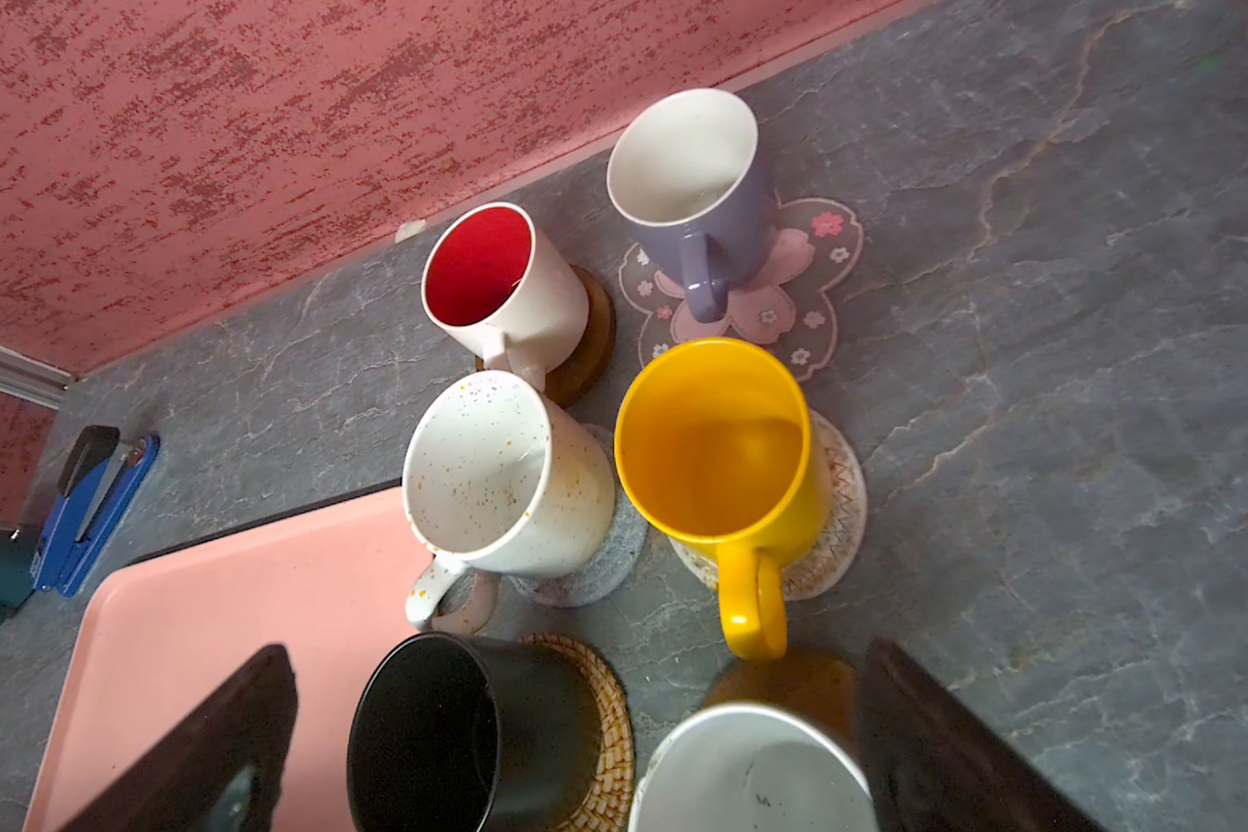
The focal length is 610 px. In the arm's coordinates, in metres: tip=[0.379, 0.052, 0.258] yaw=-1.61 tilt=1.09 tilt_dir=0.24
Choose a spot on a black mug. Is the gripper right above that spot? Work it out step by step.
Black mug: at (519, 762)
Going straight down, the gripper lands at: (752, 708)
Offset right in the picture ≈ -0.105 m
Offset up in the picture ≈ -0.014 m
Picture right, in the arm's axes = (cos(yaw), sin(yaw)) = (cos(-1.61), sin(-1.61)) = (-0.039, -0.999)
Picture up, in the arm's axes = (-sin(yaw), cos(yaw)) = (0.999, -0.039)
Move = offset right × picture right + offset up × picture up = -0.105 × (-0.039, -0.999) + (-0.014) × (0.999, -0.039) = (-0.010, 0.105) m
Goal = tip + move = (0.379, 0.052) + (-0.010, 0.105) = (0.369, 0.157) m
Distance to move = √((-0.010)² + 0.105²) = 0.105 m
Lined up (within 0.02 m)? 0.105 ≥ 0.02, so no
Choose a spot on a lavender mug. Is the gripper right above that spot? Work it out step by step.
Lavender mug: at (686, 176)
Going straight down, the gripper lands at: (752, 708)
Offset right in the picture ≈ -0.007 m
Offset up in the picture ≈ 0.275 m
Picture right, in the arm's axes = (cos(yaw), sin(yaw)) = (cos(-1.61), sin(-1.61)) = (-0.039, -0.999)
Picture up, in the arm's axes = (-sin(yaw), cos(yaw)) = (0.999, -0.039)
Move = offset right × picture right + offset up × picture up = -0.007 × (-0.039, -0.999) + 0.275 × (0.999, -0.039) = (0.275, -0.004) m
Goal = tip + move = (0.379, 0.052) + (0.275, -0.004) = (0.654, 0.048) m
Distance to move = √(0.275² + (-0.004)²) = 0.275 m
Lined up (within 0.02 m)? 0.275 ≥ 0.02, so no
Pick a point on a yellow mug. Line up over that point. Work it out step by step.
Yellow mug: at (722, 463)
Going straight down, the gripper lands at: (752, 708)
Offset right in the picture ≈ -0.019 m
Offset up in the picture ≈ 0.112 m
Picture right, in the arm's axes = (cos(yaw), sin(yaw)) = (cos(-1.61), sin(-1.61)) = (-0.039, -0.999)
Picture up, in the arm's axes = (-sin(yaw), cos(yaw)) = (0.999, -0.039)
Move = offset right × picture right + offset up × picture up = -0.019 × (-0.039, -0.999) + 0.112 × (0.999, -0.039) = (0.113, 0.015) m
Goal = tip + move = (0.379, 0.052) + (0.113, 0.015) = (0.492, 0.067) m
Distance to move = √(0.113² + 0.015²) = 0.114 m
Lined up already (within 0.02 m)? 0.114 ≥ 0.02, so no
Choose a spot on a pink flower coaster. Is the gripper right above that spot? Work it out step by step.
Pink flower coaster: at (782, 314)
Going straight down, the gripper lands at: (752, 708)
Offset right in the picture ≈ 0.027 m
Offset up in the picture ≈ 0.194 m
Picture right, in the arm's axes = (cos(yaw), sin(yaw)) = (cos(-1.61), sin(-1.61)) = (-0.039, -0.999)
Picture up, in the arm's axes = (-sin(yaw), cos(yaw)) = (0.999, -0.039)
Move = offset right × picture right + offset up × picture up = 0.027 × (-0.039, -0.999) + 0.194 × (0.999, -0.039) = (0.193, -0.035) m
Goal = tip + move = (0.379, 0.052) + (0.193, -0.035) = (0.572, 0.017) m
Distance to move = √(0.193² + (-0.035)²) = 0.196 m
Lined up (within 0.02 m)? 0.196 ≥ 0.02, so no
